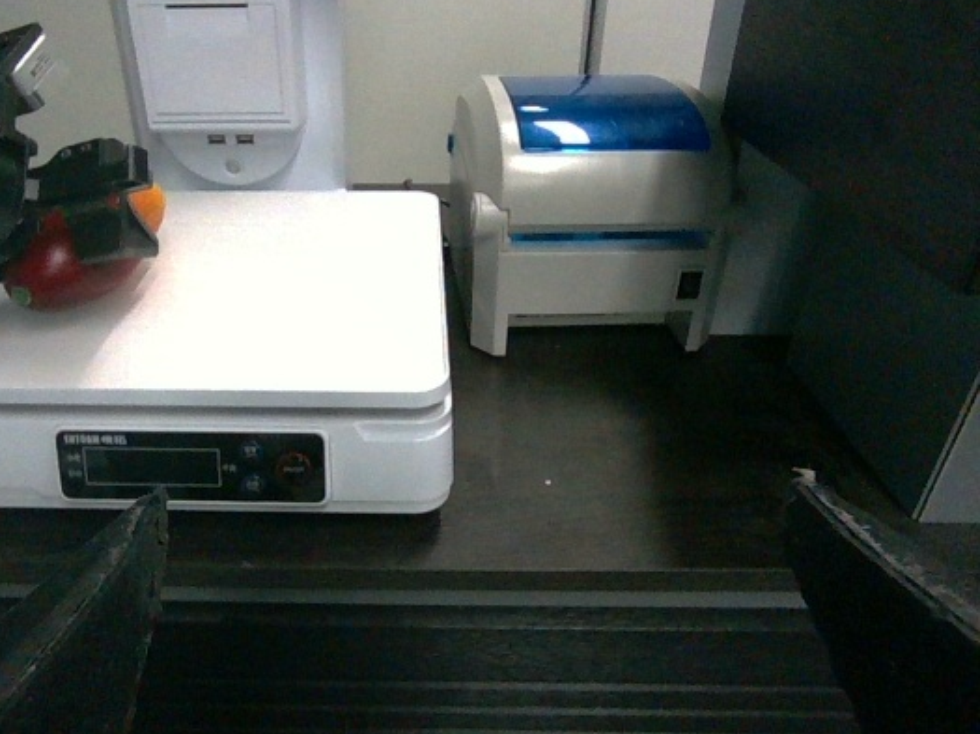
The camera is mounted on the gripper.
Seen from the wrist camera, the mango at (66,264) is offset from the fingertips by 179 mm left.
The depth of the mango at (66,264) is 377 mm.
